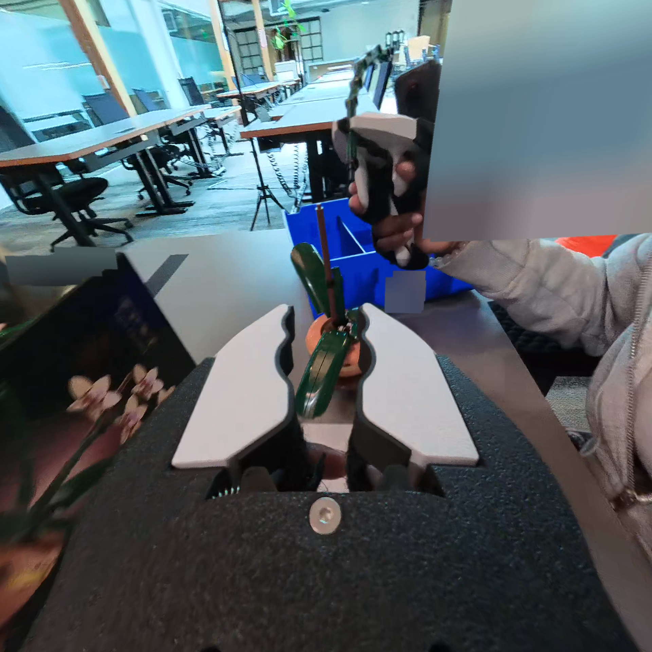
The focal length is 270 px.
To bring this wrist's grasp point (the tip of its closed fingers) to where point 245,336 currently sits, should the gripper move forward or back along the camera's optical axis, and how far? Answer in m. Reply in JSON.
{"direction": "back", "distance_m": 0.040}

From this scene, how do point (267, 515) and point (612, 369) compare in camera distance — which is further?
point (612, 369)

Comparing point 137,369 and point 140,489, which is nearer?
point 140,489

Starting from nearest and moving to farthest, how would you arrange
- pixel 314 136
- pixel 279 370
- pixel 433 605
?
pixel 433 605 → pixel 279 370 → pixel 314 136

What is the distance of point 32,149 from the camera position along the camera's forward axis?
6.137 feet

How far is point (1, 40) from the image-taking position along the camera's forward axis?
129.76 inches

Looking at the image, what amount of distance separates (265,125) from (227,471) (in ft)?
6.365

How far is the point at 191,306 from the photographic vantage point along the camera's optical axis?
47.9 centimetres

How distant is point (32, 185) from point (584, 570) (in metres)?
3.220

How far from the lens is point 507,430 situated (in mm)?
68

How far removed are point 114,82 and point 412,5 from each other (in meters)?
4.967

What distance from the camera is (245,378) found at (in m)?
0.086

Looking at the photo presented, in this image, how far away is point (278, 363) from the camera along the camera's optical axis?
0.300ft

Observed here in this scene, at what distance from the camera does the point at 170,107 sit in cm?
492.9

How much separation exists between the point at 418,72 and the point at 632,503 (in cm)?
41.2

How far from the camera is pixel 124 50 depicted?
4.213 m

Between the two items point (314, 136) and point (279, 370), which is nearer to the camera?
point (279, 370)

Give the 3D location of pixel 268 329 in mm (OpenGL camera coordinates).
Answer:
(-23, -1, -108)

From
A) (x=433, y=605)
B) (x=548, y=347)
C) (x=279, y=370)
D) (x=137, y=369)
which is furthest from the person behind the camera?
(x=548, y=347)

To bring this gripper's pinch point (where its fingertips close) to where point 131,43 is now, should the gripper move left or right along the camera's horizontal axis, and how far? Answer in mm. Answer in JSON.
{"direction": "left", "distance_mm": 3065}

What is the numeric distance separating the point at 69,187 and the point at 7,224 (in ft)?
6.286

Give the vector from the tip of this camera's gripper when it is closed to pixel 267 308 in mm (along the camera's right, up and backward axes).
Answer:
(-96, 20, -308)

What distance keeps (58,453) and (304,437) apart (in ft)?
0.614

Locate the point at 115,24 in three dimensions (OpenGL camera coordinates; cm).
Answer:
(-320.3, 457.7, -415.9)

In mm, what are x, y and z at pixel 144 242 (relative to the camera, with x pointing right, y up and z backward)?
(-467, 215, -703)

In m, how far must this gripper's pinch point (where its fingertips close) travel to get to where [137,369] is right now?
0.178

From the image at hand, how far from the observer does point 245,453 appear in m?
0.064
